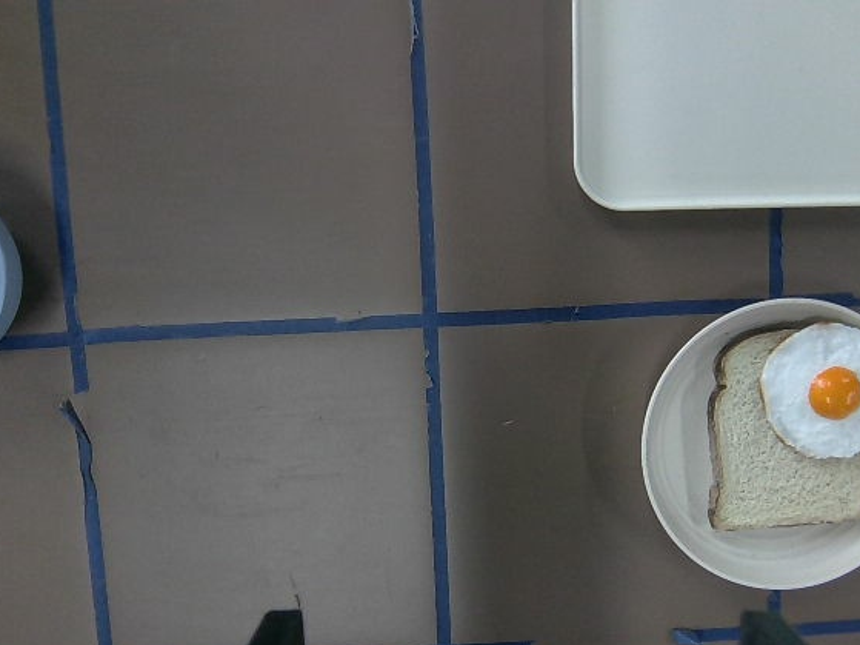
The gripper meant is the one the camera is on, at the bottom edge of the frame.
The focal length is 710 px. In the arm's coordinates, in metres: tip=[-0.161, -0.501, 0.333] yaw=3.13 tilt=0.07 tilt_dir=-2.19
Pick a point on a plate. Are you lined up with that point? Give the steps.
Plate: at (790, 558)
Going straight down, the gripper lands at: (464, 427)
Error right in the image: about 0.226 m
Error up in the image: about -0.097 m
Image right, in the arm's axes = (cos(yaw), sin(yaw)) = (cos(3.13), sin(3.13)) = (-1.000, 0.012)
Image up, in the arm's axes = (-sin(yaw), cos(yaw)) = (-0.012, -1.000)
Move = error right * image right + error up * image up = 0.226 * (-1.000, 0.012) + (-0.097) * (-0.012, -1.000) = (-0.225, 0.100) m
Target = tip + move = (-0.161, -0.501) + (-0.225, 0.100) = (-0.386, -0.401) m
Distance to move = sqrt((-0.225)^2 + 0.100^2) = 0.246 m
Lined up (within 0.02 m)? 0.246 >= 0.02, so no
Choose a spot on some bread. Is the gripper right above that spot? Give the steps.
Bread: at (770, 485)
Going straight down, the gripper lands at: (464, 427)
Error right in the image: about 0.208 m
Error up in the image: about -0.044 m
Image right, in the arm's axes = (cos(yaw), sin(yaw)) = (cos(3.13), sin(3.13)) = (-1.000, 0.012)
Image up, in the arm's axes = (-sin(yaw), cos(yaw)) = (-0.012, -1.000)
Move = error right * image right + error up * image up = 0.208 * (-1.000, 0.012) + (-0.044) * (-0.012, -1.000) = (-0.207, 0.046) m
Target = tip + move = (-0.161, -0.501) + (-0.207, 0.046) = (-0.368, -0.455) m
Distance to move = sqrt((-0.207)^2 + 0.046^2) = 0.212 m
Lined up (within 0.02 m)? 0.212 >= 0.02, so no
